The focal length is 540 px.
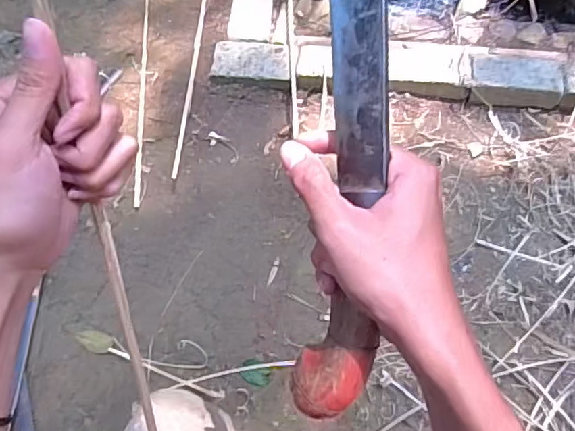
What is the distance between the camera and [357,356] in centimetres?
30.4

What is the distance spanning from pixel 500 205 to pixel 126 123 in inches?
34.48

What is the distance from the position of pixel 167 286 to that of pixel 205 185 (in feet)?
0.800

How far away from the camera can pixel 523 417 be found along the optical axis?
36.52 inches

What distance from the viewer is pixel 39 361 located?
1057 mm

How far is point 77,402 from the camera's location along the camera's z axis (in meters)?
1.022

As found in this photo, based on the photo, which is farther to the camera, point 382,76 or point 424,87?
point 424,87

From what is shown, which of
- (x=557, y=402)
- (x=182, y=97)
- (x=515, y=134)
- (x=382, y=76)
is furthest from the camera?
(x=182, y=97)

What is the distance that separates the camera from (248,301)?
1078 mm

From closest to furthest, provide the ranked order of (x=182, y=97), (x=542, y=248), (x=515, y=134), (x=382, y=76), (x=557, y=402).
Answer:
(x=382, y=76), (x=557, y=402), (x=542, y=248), (x=515, y=134), (x=182, y=97)

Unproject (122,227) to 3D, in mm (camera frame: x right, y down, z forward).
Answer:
(-344, 20, 1166)

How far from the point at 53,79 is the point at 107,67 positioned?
123.0 centimetres

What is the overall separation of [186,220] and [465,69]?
732 millimetres

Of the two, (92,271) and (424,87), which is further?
(424,87)

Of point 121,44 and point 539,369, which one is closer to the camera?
point 539,369

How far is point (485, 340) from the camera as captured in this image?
99.5 cm

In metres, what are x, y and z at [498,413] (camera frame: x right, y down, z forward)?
(0.102, 0.094, 0.260)

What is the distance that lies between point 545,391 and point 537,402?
0.025 metres

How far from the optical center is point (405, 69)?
4.132ft

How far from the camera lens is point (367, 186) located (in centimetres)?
30.1

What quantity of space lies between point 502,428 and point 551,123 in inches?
43.12

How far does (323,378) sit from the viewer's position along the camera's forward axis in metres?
0.313

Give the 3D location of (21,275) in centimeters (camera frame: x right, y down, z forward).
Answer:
(-13.3, 2.9, 28.6)
